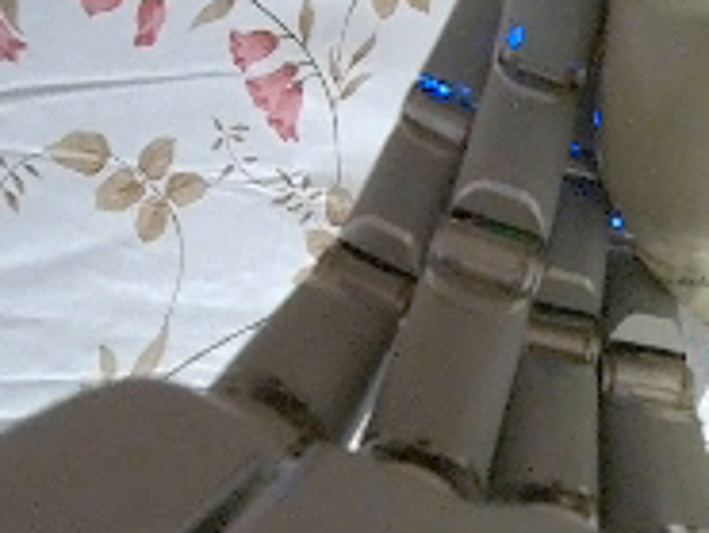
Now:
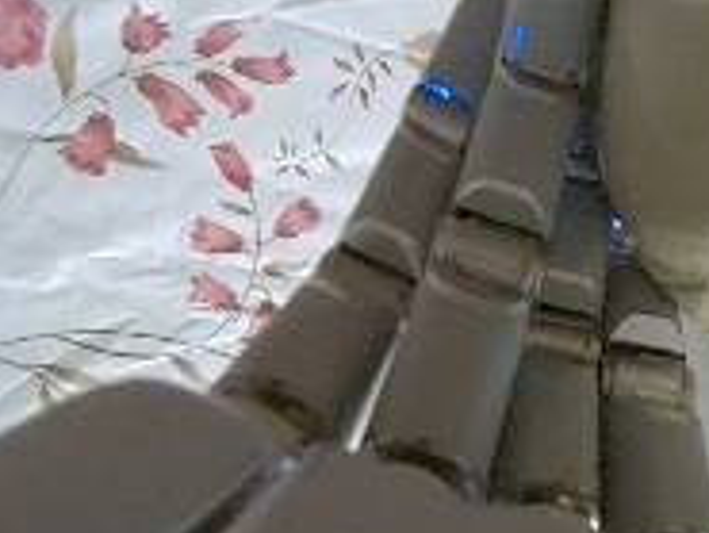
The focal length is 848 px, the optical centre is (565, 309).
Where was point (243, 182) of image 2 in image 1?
out of view
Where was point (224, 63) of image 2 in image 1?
out of view
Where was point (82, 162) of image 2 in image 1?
out of view
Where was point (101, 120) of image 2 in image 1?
out of view
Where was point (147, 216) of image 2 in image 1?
out of view
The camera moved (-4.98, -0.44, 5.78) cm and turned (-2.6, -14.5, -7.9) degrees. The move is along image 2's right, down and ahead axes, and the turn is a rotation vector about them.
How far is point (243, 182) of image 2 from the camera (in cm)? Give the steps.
Match in image 1: out of view, so can't triangulate
Depth ≈ 38.7 cm
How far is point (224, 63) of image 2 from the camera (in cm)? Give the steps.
Match in image 1: out of view, so can't triangulate
Depth ≈ 36.5 cm
